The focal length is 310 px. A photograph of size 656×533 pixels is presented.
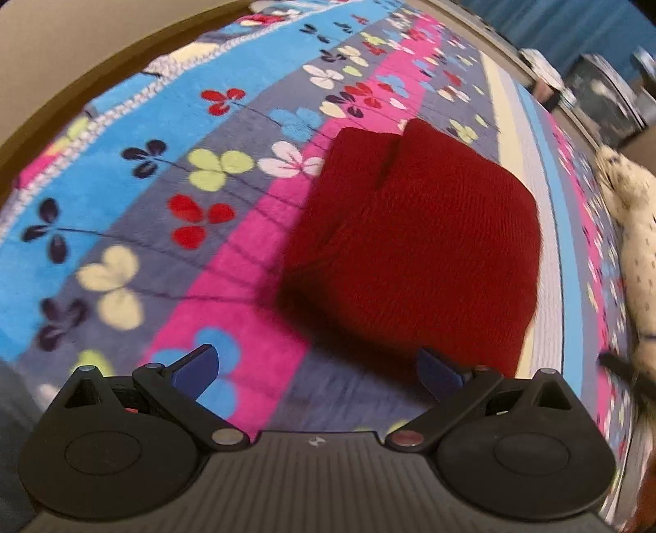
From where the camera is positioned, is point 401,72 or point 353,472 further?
point 401,72

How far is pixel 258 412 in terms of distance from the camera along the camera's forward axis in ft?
0.744

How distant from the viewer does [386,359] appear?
0.915 feet

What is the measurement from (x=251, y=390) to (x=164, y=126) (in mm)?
296

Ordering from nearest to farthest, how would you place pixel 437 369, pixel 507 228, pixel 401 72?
1. pixel 437 369
2. pixel 507 228
3. pixel 401 72

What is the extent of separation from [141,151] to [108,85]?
0.180 metres

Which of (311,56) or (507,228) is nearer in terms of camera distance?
(507,228)

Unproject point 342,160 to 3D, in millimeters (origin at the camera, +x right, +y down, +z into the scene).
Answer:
(25, -125, 318)

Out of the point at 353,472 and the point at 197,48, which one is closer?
the point at 353,472

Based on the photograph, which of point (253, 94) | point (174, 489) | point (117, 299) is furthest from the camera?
point (253, 94)

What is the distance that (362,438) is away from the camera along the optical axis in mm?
60

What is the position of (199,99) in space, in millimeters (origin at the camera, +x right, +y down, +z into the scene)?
(-152, -222, 318)

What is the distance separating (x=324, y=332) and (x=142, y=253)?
0.177m

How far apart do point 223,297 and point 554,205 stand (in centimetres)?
78.7

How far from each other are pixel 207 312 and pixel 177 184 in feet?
0.432

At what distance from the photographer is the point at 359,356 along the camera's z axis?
272mm

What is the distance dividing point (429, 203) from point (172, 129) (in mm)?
283

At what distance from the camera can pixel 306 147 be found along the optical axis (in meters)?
0.346

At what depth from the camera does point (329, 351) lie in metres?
0.264

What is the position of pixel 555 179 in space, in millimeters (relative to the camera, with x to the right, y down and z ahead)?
(703, -283, 675)

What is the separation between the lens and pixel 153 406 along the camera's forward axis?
0.074 m

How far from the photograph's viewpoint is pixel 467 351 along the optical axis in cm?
22.7

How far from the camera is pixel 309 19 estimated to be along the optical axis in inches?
19.91
